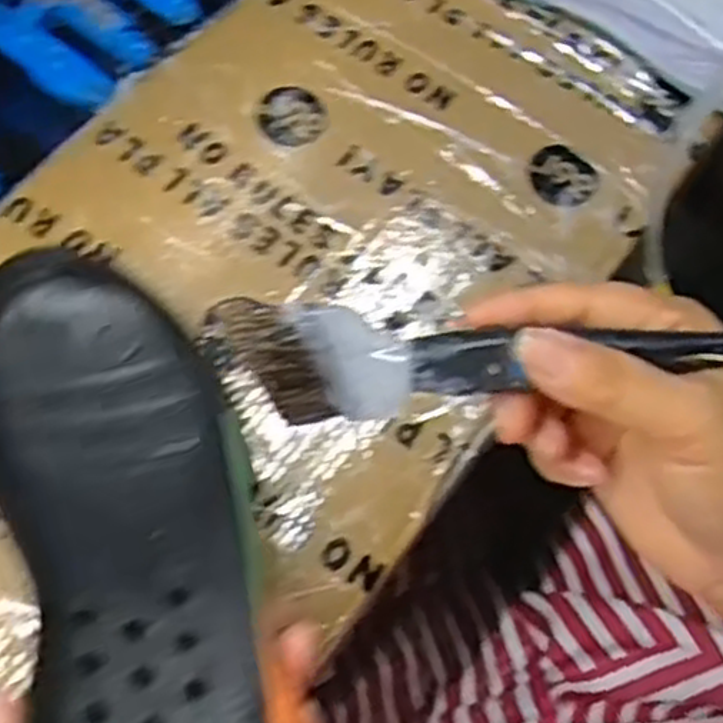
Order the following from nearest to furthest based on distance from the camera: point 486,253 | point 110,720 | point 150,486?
1. point 110,720
2. point 150,486
3. point 486,253

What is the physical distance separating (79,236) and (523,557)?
0.353 m

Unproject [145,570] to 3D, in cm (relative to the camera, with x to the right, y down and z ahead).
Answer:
(-7.3, 6.9, 35.9)

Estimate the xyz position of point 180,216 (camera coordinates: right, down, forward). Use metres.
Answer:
(-0.082, -0.067, 0.450)

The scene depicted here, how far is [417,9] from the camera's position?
19.13 inches

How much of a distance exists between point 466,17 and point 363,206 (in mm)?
120

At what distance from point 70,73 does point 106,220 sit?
11.4 cm

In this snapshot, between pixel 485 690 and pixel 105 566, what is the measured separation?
268mm

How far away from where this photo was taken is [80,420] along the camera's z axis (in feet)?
1.309

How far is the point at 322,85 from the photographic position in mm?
471

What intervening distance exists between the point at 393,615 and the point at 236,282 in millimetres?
267

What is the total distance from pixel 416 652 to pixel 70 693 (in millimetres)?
307

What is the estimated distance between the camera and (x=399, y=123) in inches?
18.27

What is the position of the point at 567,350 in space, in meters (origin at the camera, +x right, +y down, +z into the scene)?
(0.058, -0.003, 0.276)

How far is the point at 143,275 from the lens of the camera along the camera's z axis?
443 millimetres

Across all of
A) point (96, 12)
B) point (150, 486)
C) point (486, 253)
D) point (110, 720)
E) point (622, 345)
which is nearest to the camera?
point (622, 345)

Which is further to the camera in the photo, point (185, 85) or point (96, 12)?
point (96, 12)

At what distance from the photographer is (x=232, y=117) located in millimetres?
465

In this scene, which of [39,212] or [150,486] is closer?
[150,486]

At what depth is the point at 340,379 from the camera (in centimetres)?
29.3

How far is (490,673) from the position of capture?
0.562 m

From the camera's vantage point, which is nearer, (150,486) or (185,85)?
(150,486)

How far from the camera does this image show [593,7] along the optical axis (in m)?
0.465
